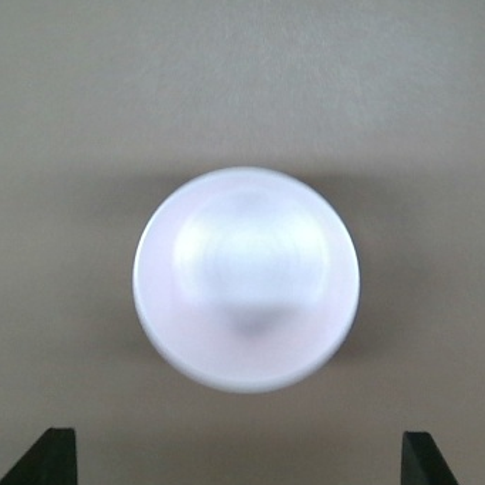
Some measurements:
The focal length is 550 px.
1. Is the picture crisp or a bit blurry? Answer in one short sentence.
The picture is a bit blurry.
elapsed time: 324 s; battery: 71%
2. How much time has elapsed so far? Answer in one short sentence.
324 s have elapsed so far.
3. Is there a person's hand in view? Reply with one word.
No
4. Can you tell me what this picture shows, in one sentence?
A round, glossy whitish object sits on a plain grey-brown surface, with two dark gripper tips at the bottom corners.
5. Is the point @ (245, 278) positioned less than 410 mm from the arm's fingertips? Yes or no?
Yes.
